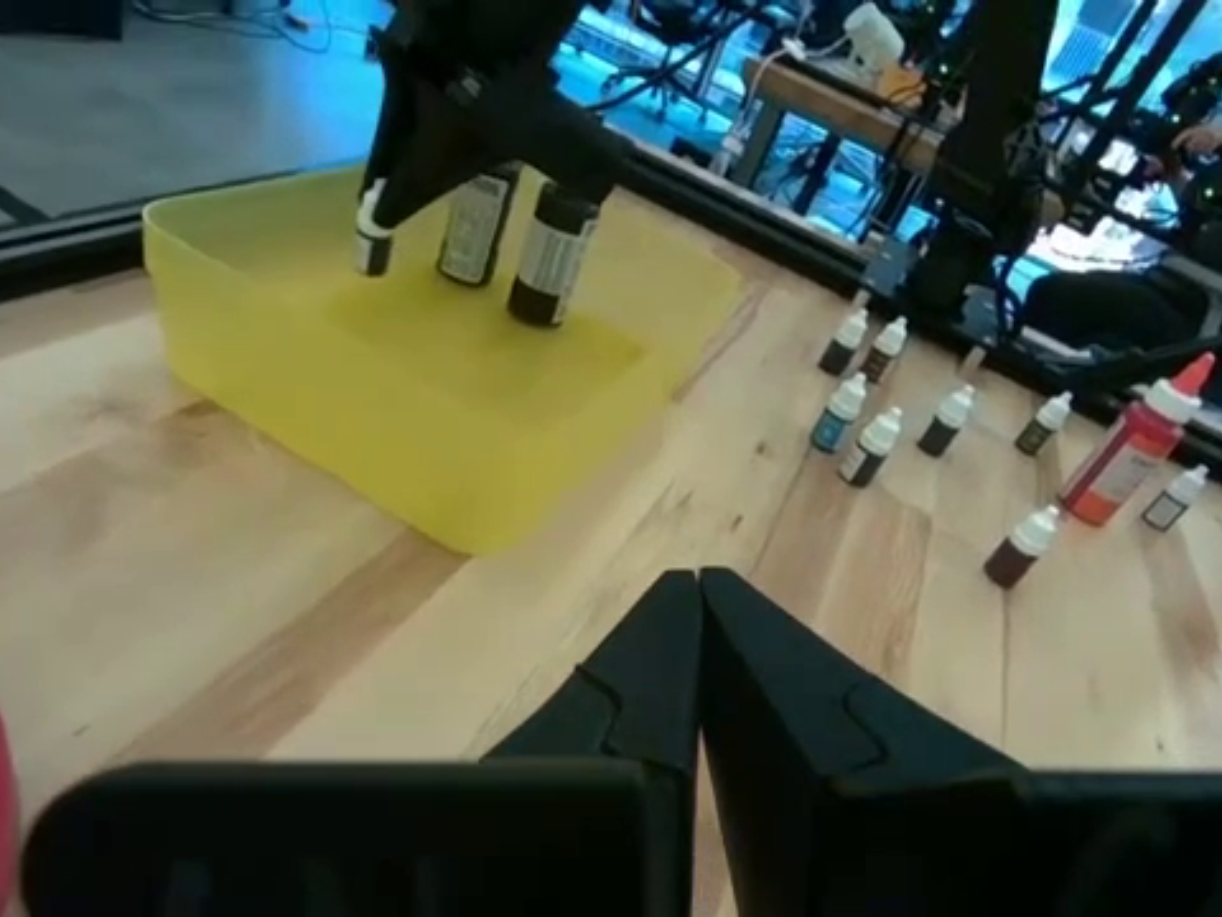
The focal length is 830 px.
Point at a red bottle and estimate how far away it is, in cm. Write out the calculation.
Location: (1134, 449)
Edges: (1076, 515), (1214, 354)
Apparent span = √((1214 - 1076)² + (515 - 354)²) = 212 px
True span ≈ 12.4 cm
Depth = focal length · true span / apparent span = 830 · 12.4 / 212 = 48.5 cm
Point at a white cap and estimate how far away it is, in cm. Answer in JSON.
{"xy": [1037, 531], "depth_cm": 41.7}
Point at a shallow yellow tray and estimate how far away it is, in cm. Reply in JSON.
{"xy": [459, 408], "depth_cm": 28.6}
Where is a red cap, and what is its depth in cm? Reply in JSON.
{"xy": [1190, 380], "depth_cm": 49.1}
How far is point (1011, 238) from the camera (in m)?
0.65
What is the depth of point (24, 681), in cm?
22.3
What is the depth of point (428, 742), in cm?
25.0
